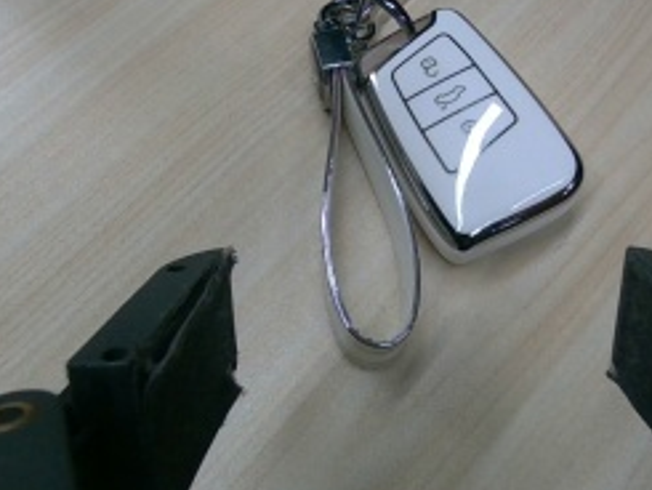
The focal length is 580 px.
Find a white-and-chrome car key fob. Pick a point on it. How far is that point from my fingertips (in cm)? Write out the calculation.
Where the fingertips would meet: at (429, 281), depth ≈ 11.4 cm
White-and-chrome car key fob: at (480, 155), depth ≈ 13.5 cm
Ahead = object depth - fingertip depth = 13.5 - 11.4 = 2.1 cm
Right of the fingertips ≈ 1.4 cm
Down from the fingertips ≈ -2.8 cm
Distance = √(ahead² + right² + down²) = √(2.1² + 1.4² + (-2.8)²) = 3.8 cm
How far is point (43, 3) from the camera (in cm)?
18.3
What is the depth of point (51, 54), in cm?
17.4
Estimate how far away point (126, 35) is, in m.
0.176
